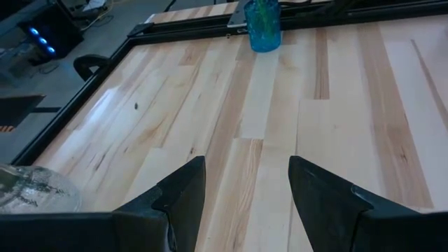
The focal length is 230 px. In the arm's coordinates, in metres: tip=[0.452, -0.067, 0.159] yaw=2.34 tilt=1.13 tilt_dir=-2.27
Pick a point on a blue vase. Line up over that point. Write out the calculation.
Blue vase: at (259, 19)
Where the gripper would land: below the image
Gap right in the image: about 0.034 m
Gap up in the image: about 0.370 m
Image right, in the arm's axes = (cos(yaw), sin(yaw)) = (cos(2.34), sin(2.34)) = (-0.696, 0.718)
Image up, in the arm's axes = (-sin(yaw), cos(yaw)) = (-0.718, -0.696)
Move = gap right * image right + gap up * image up = 0.034 * (-0.696, 0.718) + 0.370 * (-0.718, -0.696) = (-0.289, -0.233) m
Goal = tip + move = (0.452, -0.067) + (-0.289, -0.233) = (0.163, -0.300) m
Length of the move = sqrt((-0.289)^2 + (-0.233)^2) = 0.371 m
Lined up to begin with (within 0.02 m)? 0.371 >= 0.02, so no
